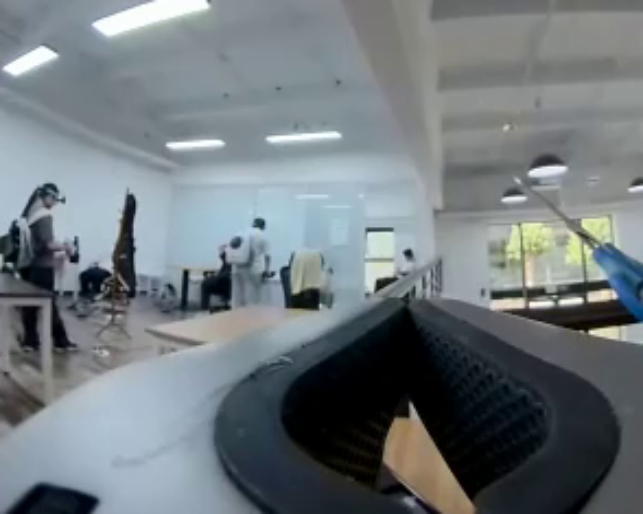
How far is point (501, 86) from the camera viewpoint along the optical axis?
360.5 cm

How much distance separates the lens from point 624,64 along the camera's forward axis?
111.74 inches

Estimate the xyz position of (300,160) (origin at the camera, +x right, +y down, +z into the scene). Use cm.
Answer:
(-40.0, -165.2, 572.2)

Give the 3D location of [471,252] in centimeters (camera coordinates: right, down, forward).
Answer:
(280.1, 3.1, 600.8)

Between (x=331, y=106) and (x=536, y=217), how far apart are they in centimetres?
438.1

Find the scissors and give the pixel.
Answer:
(633, 285)

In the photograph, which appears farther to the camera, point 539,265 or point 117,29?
point 539,265

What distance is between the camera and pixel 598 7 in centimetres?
191.7

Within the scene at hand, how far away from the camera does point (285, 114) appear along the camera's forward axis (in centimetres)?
530.8

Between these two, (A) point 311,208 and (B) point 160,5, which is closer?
(B) point 160,5

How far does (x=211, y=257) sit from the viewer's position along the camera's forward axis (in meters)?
5.84

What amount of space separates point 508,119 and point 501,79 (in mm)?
1298

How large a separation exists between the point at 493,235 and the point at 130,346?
5855mm

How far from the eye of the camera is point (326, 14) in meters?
2.86

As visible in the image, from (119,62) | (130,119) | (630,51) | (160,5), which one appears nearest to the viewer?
(160,5)

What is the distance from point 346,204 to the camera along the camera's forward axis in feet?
18.34

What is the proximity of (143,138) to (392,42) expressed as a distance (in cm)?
557.4

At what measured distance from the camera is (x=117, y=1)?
2.74m
